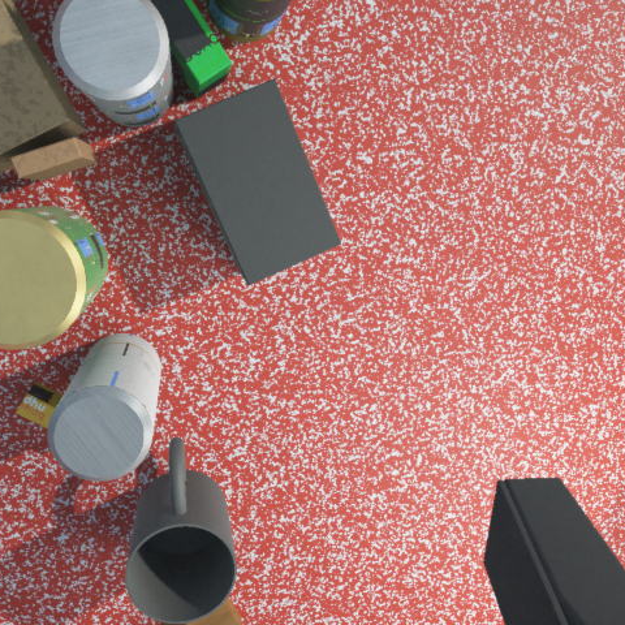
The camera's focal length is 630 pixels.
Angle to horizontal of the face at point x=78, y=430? ~0°
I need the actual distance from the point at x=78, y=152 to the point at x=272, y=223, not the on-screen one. ~12.0 cm
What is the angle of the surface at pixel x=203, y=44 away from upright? ~90°
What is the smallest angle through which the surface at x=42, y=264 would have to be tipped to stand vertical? ~90°
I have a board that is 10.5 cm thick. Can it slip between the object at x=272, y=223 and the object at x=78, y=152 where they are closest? No
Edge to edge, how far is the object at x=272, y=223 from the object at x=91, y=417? ~8.2 cm
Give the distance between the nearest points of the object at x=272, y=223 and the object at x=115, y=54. ~1.2 cm
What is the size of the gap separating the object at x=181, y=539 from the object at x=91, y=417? ~2.6 cm
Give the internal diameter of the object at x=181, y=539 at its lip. ~6.7 cm
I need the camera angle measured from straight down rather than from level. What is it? ~16°
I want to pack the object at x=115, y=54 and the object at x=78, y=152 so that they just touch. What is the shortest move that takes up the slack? ~2.2 cm
